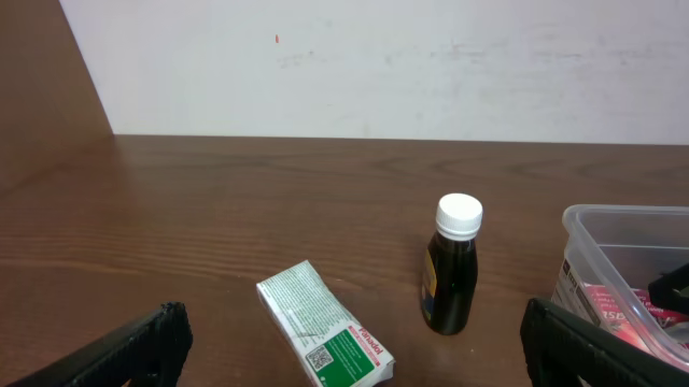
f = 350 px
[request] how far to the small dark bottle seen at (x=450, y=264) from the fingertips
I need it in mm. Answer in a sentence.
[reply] The gap between the jaw tips and the small dark bottle seen at (x=450, y=264) is about 165 mm.
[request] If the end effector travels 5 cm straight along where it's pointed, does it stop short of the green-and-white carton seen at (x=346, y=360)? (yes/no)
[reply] yes
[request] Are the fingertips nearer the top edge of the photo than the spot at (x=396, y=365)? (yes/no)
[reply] Yes.
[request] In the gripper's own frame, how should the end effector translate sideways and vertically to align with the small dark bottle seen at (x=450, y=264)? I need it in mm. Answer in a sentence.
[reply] Move the gripper 72 mm to the right and 79 mm down.
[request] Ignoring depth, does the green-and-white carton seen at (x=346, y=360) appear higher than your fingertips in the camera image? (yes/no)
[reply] No.
